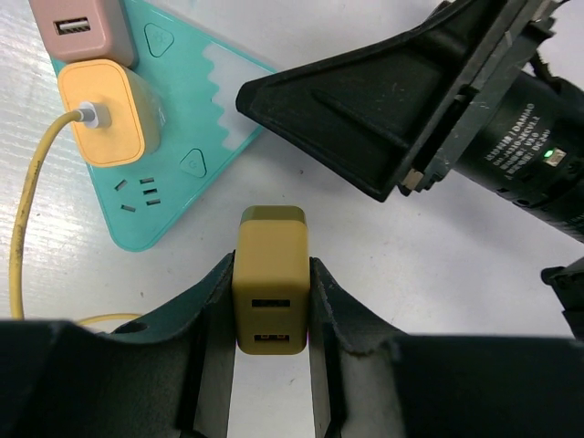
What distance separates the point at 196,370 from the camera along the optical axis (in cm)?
7.3

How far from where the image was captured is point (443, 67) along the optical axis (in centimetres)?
14.2

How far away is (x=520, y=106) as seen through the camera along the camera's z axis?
159 mm

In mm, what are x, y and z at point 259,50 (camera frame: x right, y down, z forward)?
(-21, -116, 241)

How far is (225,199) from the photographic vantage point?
254 mm

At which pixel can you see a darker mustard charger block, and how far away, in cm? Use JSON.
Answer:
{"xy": [271, 274], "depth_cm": 11.8}

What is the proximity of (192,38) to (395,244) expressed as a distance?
229 millimetres

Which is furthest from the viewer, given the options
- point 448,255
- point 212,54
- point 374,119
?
point 448,255

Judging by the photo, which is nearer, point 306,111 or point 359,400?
point 359,400

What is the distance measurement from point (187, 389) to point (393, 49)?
0.460 ft

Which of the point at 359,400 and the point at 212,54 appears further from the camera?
the point at 212,54

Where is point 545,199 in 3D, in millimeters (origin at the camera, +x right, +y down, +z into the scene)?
(128, -11, 177)

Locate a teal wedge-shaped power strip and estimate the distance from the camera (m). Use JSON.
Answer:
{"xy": [196, 119], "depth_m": 0.197}

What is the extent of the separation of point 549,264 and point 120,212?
45.4 centimetres

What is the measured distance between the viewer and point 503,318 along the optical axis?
401mm

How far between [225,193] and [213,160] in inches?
1.99

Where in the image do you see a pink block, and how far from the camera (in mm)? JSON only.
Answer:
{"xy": [82, 27], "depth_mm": 141}

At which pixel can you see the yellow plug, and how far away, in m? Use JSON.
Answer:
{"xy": [100, 109], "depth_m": 0.147}

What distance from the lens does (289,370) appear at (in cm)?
30.6

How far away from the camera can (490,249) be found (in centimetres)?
36.8

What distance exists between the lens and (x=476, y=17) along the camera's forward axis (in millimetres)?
131
